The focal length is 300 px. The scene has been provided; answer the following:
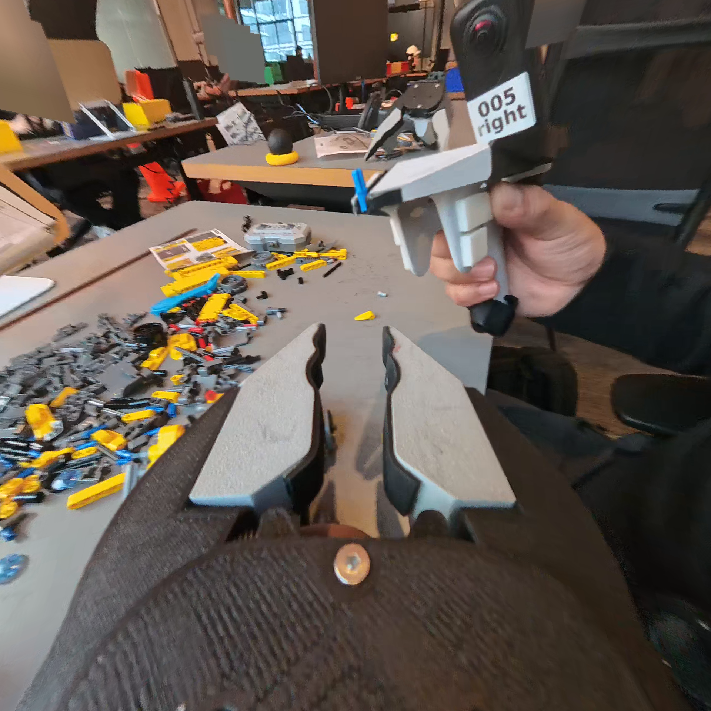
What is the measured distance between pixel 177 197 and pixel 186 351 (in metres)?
3.626

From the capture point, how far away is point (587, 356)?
1.208 m

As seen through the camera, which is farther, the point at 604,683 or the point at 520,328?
the point at 520,328

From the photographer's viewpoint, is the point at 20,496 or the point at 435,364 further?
the point at 20,496

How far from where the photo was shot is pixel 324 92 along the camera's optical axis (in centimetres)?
300.8

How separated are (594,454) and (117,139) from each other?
2.136 m

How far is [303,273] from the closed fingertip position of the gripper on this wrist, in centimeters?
32.8

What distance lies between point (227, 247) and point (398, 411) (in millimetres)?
553

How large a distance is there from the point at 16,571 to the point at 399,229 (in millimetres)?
318

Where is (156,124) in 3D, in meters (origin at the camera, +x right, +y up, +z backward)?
(-1.232, 1.429, -1.843)

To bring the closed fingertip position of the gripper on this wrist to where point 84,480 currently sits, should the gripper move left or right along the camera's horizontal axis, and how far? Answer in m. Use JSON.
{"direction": "left", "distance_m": 0.204}

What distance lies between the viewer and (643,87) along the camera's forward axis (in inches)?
25.89

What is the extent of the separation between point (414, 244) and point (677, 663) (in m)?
0.235

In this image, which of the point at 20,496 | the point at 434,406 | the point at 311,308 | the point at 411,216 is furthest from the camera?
the point at 311,308

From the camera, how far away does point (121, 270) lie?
19.54 inches

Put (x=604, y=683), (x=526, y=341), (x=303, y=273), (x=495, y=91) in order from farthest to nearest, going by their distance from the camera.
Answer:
(x=526, y=341) > (x=303, y=273) > (x=495, y=91) > (x=604, y=683)

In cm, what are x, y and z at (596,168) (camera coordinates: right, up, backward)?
(65.4, 50.9, -81.1)

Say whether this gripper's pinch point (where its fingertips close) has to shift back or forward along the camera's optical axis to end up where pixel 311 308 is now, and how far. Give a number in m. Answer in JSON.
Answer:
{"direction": "forward", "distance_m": 0.232}

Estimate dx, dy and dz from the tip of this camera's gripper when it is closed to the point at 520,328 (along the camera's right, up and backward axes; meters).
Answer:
(0.738, 0.105, -1.182)

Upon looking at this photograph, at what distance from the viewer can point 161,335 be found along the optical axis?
13.25 inches

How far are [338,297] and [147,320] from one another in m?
0.250

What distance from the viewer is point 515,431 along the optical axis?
79mm

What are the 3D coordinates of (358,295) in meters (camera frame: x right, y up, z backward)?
(0.004, 0.080, -0.398)

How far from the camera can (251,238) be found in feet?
1.587

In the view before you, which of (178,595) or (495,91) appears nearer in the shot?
(178,595)

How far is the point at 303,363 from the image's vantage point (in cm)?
10.4

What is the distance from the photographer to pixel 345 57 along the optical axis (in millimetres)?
1027
